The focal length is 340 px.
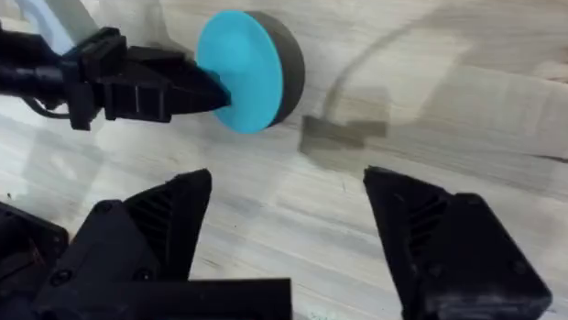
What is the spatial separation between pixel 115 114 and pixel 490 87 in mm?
314

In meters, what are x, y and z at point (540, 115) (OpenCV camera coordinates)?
(0.204, -0.036, 0.265)

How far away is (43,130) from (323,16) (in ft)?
1.352

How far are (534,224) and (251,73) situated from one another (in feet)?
0.934

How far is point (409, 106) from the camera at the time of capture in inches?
11.65

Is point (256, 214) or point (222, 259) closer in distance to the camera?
point (256, 214)

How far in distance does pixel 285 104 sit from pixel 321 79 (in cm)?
4.3

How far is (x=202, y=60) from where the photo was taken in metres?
0.338

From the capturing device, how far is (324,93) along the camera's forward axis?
1.041ft

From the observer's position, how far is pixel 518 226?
0.295 m

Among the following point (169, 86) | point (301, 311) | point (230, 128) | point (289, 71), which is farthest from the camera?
point (301, 311)

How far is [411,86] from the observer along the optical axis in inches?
11.43

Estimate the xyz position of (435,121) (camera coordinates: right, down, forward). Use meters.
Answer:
(0.133, -0.034, 0.292)

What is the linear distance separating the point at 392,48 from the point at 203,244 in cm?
31.3

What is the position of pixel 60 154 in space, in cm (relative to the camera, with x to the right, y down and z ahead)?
(-31.0, -0.8, 46.5)

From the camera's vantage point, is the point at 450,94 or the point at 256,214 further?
the point at 256,214

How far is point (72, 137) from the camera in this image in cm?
44.8

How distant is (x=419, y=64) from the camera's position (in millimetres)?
283

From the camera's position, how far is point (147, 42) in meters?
0.366

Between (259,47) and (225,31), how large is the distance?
0.126 ft

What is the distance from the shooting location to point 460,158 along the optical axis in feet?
0.965

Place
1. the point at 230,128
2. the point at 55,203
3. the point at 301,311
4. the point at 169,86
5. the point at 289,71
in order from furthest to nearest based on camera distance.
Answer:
the point at 55,203 > the point at 301,311 > the point at 230,128 > the point at 289,71 > the point at 169,86

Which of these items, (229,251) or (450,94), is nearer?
(450,94)
